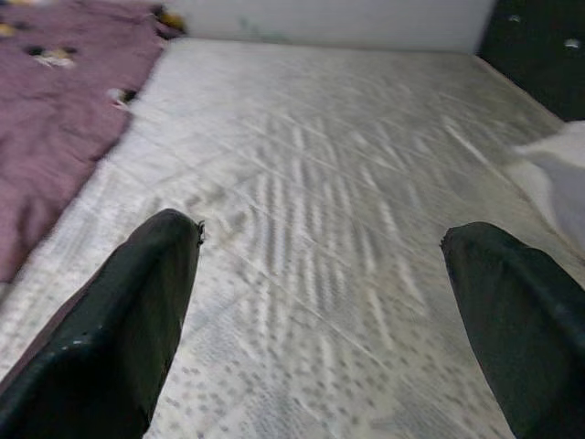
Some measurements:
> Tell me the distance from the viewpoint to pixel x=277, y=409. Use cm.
Approximately 39.0 centimetres
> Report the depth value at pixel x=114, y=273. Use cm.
Approximately 6.8 centimetres
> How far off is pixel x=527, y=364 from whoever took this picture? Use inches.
Approximately 2.8 inches
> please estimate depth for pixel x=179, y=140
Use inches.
Approximately 30.8 inches
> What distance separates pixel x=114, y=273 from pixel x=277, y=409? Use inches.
Approximately 14.8 inches
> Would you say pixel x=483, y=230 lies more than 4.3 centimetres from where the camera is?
Yes
